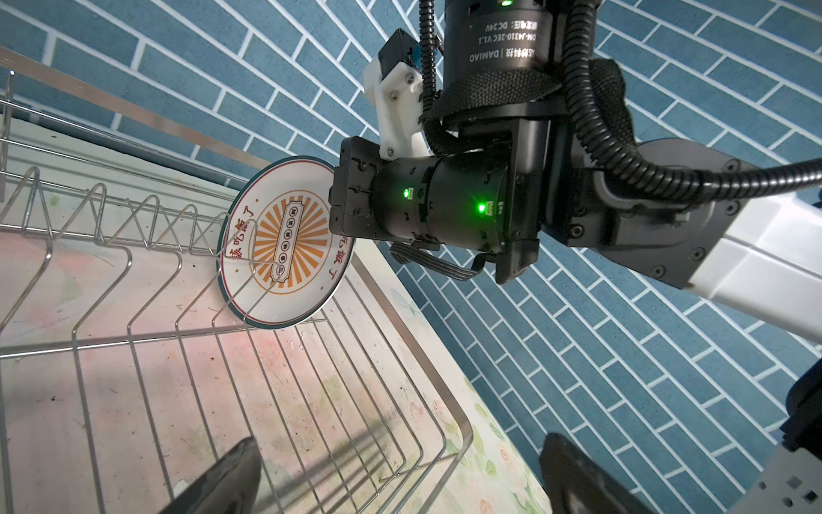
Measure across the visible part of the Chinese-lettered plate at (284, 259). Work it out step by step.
Real size ~ 15.7 cm
Opposite edges: (260, 171), (303, 319)
Size in the image = sqrt((303 - 260)**2 + (319 - 171)**2) = 154 px
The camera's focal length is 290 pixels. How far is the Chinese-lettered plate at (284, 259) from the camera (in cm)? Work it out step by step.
Depth = focal length * real size / size in the image = 290 * 15.7 / 154 = 29.6 cm
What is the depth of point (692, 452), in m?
0.511
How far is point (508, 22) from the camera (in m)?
0.112
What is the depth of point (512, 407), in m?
0.667
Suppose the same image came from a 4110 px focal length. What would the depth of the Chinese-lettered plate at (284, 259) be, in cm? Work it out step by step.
Depth = focal length * real size / size in the image = 4110 * 15.7 / 154 = 419.0 cm
